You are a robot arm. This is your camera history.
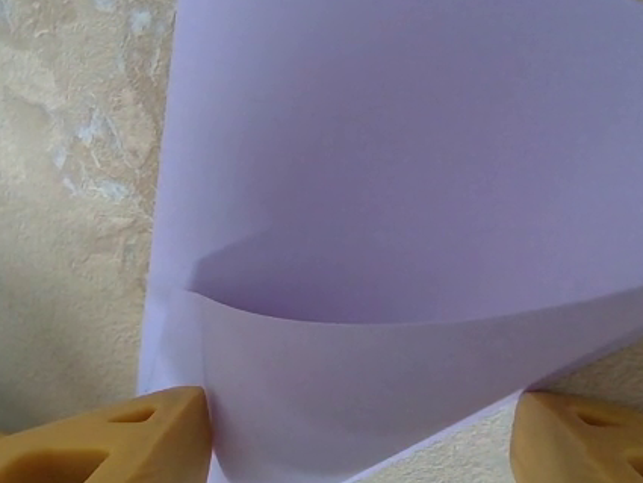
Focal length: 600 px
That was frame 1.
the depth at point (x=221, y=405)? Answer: 10.8 centimeters
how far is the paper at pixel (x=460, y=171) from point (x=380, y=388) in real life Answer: 4.0 centimeters
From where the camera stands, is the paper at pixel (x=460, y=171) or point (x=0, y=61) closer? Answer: the paper at pixel (x=460, y=171)
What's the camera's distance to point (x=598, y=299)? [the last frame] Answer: 7.6 centimeters
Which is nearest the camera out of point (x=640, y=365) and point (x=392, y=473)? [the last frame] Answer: point (x=640, y=365)
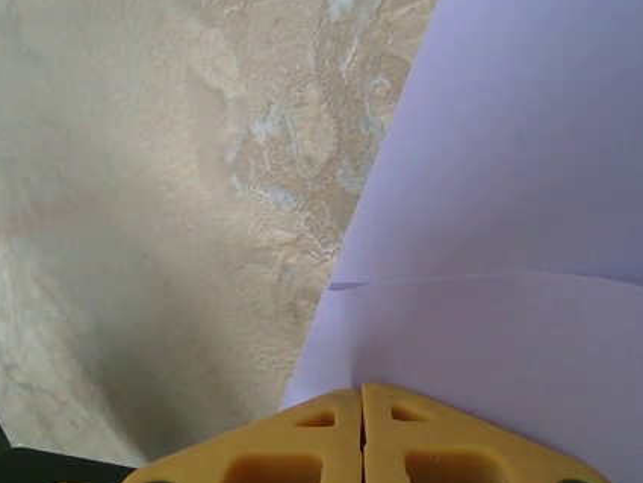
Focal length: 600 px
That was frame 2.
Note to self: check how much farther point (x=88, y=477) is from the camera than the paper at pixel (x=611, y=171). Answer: 8.2 centimeters
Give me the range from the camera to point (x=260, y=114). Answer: 9.2 centimeters
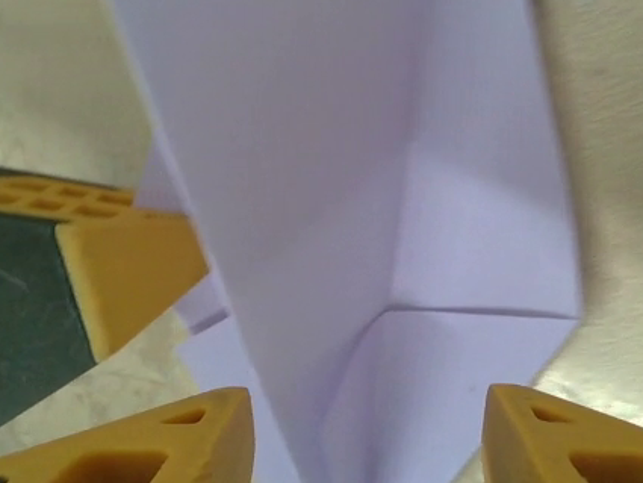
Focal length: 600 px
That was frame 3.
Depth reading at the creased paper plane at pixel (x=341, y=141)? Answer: 13.0 centimeters
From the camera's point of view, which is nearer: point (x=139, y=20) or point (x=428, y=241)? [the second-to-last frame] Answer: point (x=428, y=241)
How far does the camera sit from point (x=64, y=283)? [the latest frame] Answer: 14.4 centimeters
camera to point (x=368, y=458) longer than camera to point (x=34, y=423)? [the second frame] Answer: no
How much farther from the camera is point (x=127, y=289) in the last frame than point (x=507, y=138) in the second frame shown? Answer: 9.2 centimeters
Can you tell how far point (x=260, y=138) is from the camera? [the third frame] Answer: 11.7 centimeters
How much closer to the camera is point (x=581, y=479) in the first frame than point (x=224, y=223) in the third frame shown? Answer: 4.6 centimeters
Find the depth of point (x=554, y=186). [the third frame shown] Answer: 12.1 centimeters
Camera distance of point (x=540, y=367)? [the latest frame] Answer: 13.1 centimeters
